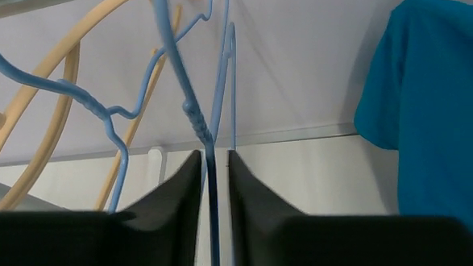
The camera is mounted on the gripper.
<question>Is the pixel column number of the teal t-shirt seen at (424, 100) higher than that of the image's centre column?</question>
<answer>Yes.</answer>
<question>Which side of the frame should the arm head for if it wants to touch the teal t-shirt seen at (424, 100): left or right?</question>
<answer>Right.</answer>
